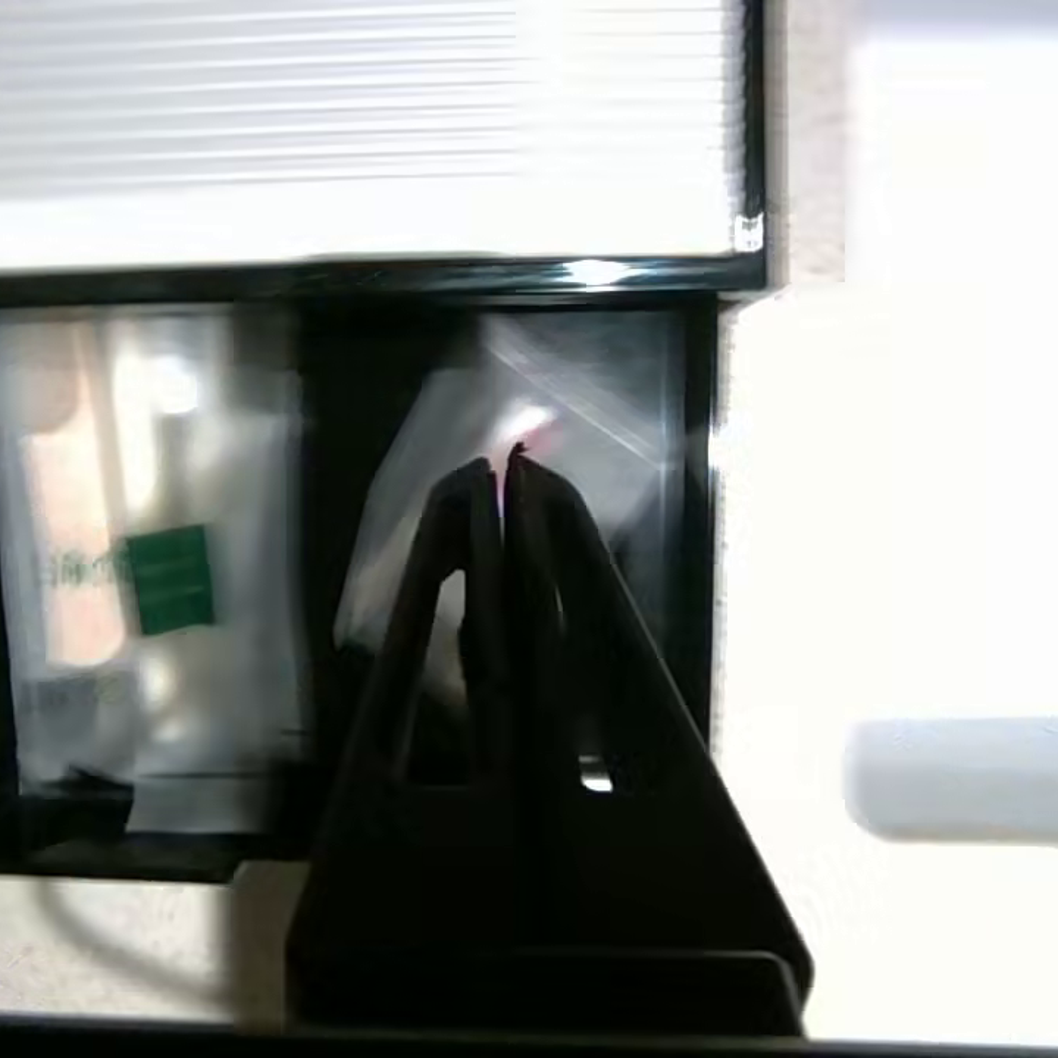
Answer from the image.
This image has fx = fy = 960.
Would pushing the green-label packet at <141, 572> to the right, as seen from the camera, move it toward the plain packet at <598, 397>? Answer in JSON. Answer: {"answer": "yes"}
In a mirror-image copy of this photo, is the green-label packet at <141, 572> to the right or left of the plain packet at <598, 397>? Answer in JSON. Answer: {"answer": "right"}
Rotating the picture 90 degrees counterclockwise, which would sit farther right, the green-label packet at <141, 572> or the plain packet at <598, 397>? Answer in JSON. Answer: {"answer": "the green-label packet"}
